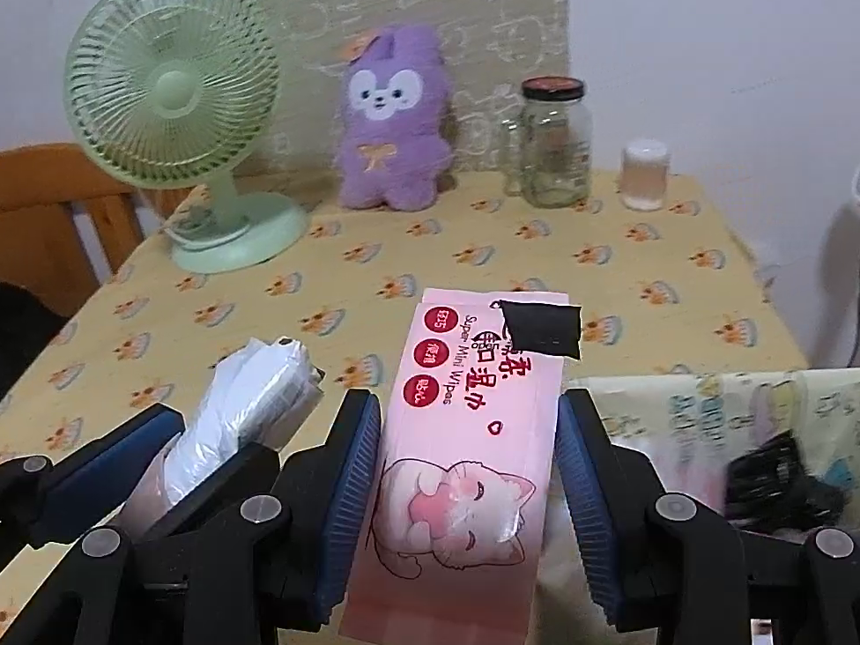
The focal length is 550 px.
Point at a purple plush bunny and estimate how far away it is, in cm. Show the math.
Pixel: (394, 152)
Edge pixels: (342, 117), (441, 117)
Size in pixels = 441 - 342 = 99 px
Real size ≈ 11.8 cm
Distance from the camera = focal length * real size / size in pixels = 550 * 11.8 / 99 = 65.6 cm
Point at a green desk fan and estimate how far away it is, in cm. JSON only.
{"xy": [174, 65], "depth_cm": 40.1}
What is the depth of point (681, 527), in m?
0.071
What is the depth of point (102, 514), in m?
0.106
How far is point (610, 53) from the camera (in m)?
0.635
